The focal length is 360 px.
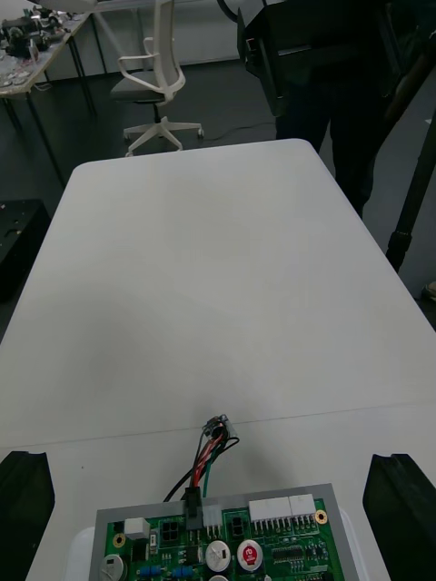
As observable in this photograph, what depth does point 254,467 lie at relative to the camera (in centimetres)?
45.0

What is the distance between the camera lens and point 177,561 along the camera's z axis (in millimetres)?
260

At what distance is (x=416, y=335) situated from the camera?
569mm

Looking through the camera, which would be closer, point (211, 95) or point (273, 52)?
point (273, 52)

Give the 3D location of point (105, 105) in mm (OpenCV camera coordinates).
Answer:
(-1112, -1931, 3678)

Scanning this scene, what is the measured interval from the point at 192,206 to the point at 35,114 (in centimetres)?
173.3

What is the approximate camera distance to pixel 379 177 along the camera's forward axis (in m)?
2.42

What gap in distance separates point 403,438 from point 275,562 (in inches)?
11.31

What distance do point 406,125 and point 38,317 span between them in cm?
335.7

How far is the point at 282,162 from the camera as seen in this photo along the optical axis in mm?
1019

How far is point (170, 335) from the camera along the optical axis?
0.61 meters

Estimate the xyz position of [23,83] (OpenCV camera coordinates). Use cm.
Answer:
(-105.5, -116.1, 196.2)

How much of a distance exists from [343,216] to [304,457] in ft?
1.82

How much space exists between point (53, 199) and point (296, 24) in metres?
2.46

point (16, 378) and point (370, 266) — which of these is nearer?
point (16, 378)

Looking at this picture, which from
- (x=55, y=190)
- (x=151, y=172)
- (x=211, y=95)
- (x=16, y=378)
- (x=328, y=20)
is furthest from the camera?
(x=211, y=95)

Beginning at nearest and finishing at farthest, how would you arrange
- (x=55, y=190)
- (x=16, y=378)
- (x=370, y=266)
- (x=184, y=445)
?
(x=184, y=445) → (x=16, y=378) → (x=370, y=266) → (x=55, y=190)

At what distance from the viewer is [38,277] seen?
29.57 inches

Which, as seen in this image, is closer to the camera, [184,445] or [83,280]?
[184,445]

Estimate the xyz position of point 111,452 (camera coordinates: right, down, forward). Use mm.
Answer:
(-137, 218, 479)

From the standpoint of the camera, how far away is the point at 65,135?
321.3 cm

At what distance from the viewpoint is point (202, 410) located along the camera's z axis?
1.675 ft

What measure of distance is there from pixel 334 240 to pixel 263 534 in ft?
2.00
